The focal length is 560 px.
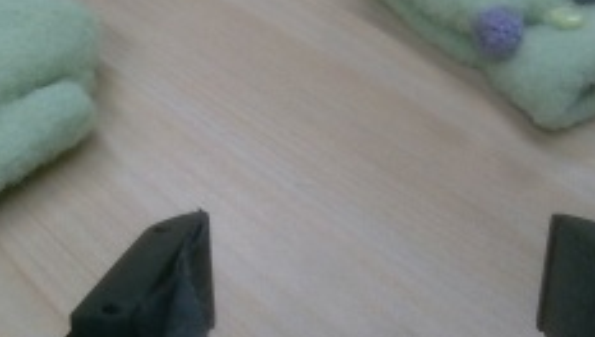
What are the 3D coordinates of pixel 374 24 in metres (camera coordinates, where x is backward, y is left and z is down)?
(-0.205, -0.028, -0.052)

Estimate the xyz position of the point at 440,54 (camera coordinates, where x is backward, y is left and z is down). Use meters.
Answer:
(-0.193, -0.050, -0.039)

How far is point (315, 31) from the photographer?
0.20 metres

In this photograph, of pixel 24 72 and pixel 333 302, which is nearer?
pixel 333 302

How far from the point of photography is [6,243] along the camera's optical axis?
0.16 meters

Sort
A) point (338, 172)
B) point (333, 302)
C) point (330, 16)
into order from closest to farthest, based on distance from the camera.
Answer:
point (333, 302) < point (338, 172) < point (330, 16)

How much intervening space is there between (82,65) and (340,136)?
86 mm

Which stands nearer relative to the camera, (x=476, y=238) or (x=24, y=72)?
(x=476, y=238)

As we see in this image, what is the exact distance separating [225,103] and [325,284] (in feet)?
0.24

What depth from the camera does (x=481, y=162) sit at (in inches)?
6.47

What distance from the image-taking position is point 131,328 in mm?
63

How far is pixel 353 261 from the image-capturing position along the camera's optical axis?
148 mm

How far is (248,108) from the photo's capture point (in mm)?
185

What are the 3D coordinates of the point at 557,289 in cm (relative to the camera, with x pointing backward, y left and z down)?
(-9.2, -4.5, 2.1)

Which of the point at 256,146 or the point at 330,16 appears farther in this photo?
the point at 330,16

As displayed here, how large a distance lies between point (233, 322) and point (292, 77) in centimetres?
8.8

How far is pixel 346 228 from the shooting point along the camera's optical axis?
15.5 centimetres

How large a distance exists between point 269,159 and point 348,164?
0.02 metres

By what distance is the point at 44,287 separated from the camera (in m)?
0.15

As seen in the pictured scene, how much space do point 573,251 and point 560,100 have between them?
8.9 centimetres

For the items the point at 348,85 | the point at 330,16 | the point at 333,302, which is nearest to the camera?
the point at 333,302

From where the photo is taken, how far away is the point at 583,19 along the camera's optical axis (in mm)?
182

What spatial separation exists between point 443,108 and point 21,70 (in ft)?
0.42
